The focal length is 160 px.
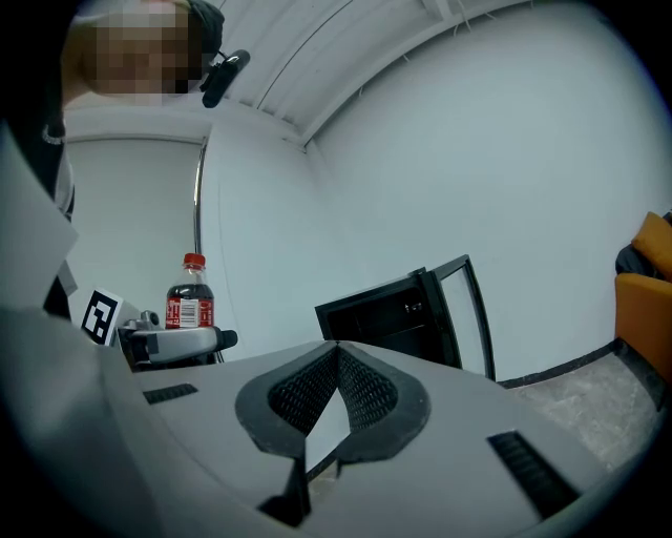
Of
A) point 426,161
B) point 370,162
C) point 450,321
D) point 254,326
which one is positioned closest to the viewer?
point 450,321

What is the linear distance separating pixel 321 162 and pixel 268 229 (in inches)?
39.65

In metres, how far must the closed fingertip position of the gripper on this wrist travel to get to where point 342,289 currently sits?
1.139

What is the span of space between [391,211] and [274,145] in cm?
127.9

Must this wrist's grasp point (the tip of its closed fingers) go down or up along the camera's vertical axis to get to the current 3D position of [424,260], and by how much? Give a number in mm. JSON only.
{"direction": "up", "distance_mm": 95}

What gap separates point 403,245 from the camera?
108.0 centimetres

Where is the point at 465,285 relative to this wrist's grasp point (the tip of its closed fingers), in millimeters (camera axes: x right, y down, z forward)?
(559, 30, 466)

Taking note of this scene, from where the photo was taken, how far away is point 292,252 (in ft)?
3.375

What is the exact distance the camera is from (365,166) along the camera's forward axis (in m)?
1.187

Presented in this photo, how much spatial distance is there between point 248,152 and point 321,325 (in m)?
1.387

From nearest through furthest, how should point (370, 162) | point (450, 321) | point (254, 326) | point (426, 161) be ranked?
1. point (450, 321)
2. point (254, 326)
3. point (426, 161)
4. point (370, 162)

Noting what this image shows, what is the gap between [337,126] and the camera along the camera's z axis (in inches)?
51.36

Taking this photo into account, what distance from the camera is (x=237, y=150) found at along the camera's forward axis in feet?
3.122

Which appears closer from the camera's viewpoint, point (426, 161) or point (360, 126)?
point (426, 161)

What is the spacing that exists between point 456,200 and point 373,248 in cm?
67.5

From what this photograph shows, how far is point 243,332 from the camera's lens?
2.176ft

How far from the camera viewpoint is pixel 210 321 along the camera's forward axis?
0.542ft

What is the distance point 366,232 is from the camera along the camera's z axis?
4.068 feet

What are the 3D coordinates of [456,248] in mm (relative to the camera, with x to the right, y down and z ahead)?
(753, -112, 868)

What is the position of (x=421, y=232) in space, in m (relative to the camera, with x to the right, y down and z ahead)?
(0.573, -0.228, 0.996)

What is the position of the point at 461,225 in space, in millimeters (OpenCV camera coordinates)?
(772, -254, 826)

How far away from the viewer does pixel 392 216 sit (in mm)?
1109

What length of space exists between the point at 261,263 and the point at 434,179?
1219mm

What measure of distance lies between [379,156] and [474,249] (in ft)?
3.220

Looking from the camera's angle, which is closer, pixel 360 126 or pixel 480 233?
pixel 480 233

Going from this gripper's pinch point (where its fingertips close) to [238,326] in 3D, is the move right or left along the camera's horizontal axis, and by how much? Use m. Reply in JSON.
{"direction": "left", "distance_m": 0.465}
